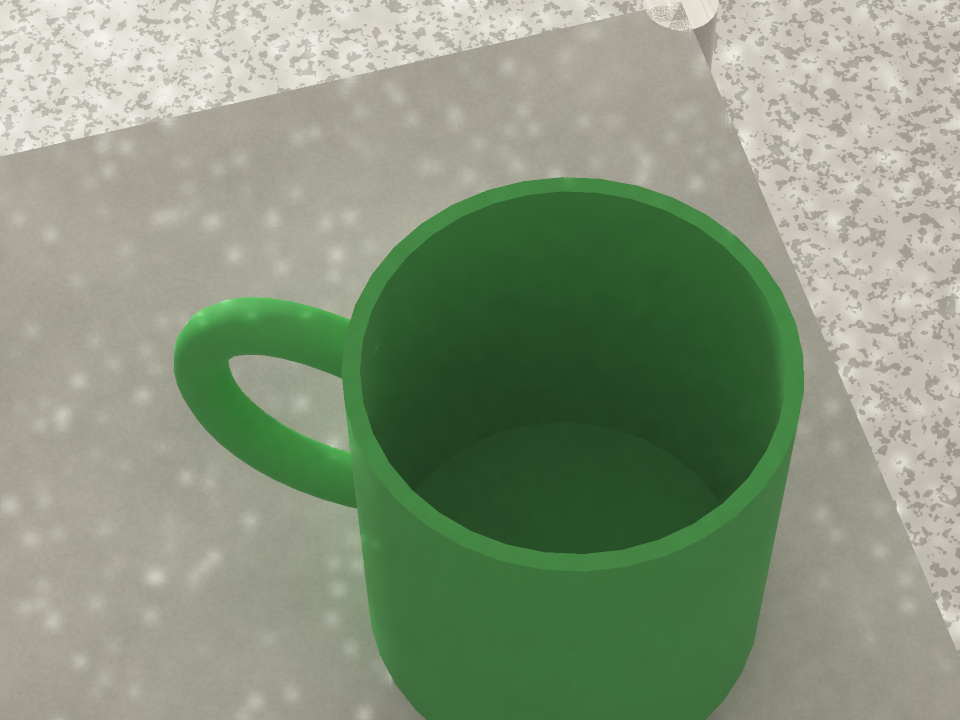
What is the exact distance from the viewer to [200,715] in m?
0.44

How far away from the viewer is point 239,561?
460mm

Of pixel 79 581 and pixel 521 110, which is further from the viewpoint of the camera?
pixel 521 110

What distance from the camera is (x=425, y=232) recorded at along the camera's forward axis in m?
0.40

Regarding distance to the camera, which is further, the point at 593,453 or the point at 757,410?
the point at 593,453

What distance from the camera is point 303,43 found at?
1358 millimetres

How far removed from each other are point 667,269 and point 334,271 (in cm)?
10.1

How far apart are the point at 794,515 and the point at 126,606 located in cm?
13.0

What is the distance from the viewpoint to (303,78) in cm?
134.5

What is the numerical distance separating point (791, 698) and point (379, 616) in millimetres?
79

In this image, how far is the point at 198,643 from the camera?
0.45 m

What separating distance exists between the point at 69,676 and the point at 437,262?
111 millimetres

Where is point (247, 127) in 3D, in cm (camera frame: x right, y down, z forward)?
(-5.0, -5.0, 51.6)

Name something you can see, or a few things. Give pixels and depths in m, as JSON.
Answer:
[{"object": "mug", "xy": [542, 438], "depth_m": 0.469}]

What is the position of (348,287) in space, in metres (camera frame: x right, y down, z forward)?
(-0.027, -0.015, 0.494)

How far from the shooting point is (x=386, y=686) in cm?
44.6

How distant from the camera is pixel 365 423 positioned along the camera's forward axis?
1.251 feet
